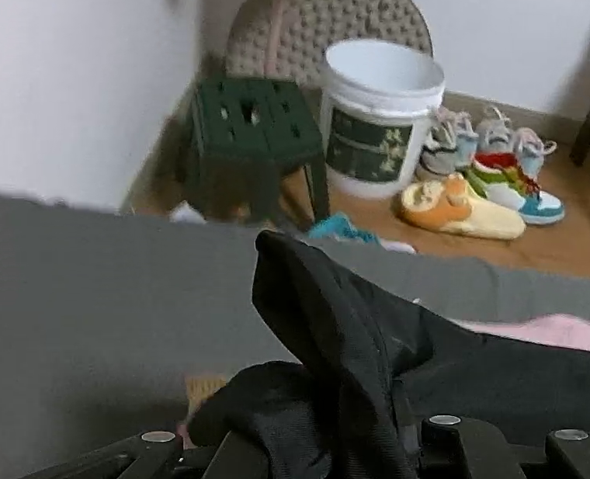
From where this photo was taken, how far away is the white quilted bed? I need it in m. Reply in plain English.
I don't see a white quilted bed.

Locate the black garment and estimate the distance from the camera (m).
x=362, y=377, 0.100 m

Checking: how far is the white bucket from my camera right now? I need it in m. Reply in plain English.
Measured from the camera, the white bucket is 0.941 m away.

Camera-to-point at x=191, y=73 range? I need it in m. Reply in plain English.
The point at x=191, y=73 sits 1.167 m from the camera.

